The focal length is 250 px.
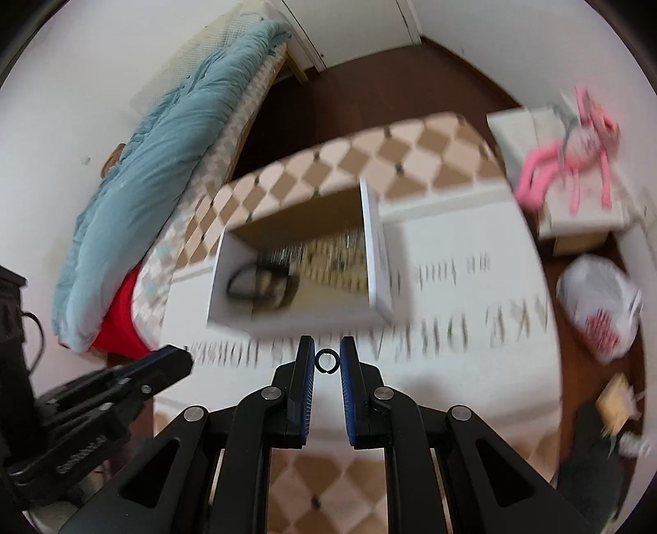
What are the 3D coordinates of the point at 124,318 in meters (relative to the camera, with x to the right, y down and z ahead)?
(-0.422, 0.081, 0.399)

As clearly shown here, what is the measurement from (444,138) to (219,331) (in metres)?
0.41

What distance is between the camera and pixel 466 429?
0.185ft

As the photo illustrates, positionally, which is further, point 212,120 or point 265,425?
point 212,120

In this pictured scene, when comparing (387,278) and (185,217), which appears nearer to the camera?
(387,278)

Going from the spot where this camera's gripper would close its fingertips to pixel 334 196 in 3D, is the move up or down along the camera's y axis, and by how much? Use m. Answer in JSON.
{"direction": "up", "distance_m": 0.118}

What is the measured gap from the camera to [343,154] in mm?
349

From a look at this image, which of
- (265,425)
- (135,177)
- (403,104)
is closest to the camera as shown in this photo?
(265,425)

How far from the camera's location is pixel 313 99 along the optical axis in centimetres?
137.0

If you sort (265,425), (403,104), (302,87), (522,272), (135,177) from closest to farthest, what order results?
(265,425)
(522,272)
(135,177)
(403,104)
(302,87)

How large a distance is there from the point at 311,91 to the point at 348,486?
6.546ft

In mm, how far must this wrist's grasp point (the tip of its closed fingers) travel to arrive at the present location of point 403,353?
115

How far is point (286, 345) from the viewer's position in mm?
271

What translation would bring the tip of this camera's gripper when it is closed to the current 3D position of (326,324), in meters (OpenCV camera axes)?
(-0.001, 0.005, 0.102)

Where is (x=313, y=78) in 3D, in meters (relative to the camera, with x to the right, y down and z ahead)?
(-0.101, -1.614, 1.557)

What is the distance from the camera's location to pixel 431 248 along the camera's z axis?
9.51 inches

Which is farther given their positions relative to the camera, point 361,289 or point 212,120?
point 212,120

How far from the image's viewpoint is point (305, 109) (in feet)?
4.40

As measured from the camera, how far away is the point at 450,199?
0.25 m

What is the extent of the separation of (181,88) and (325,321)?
2053 millimetres

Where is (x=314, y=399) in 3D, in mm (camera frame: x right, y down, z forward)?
(-12, 120, 233)

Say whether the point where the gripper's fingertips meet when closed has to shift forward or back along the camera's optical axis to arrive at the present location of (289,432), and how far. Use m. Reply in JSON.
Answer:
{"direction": "back", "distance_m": 0.065}

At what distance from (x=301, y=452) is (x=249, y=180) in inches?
17.14

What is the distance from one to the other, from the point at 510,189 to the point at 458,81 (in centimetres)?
132.1

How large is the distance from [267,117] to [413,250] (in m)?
1.77

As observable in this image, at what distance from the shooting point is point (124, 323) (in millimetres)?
402

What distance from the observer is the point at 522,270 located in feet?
0.62
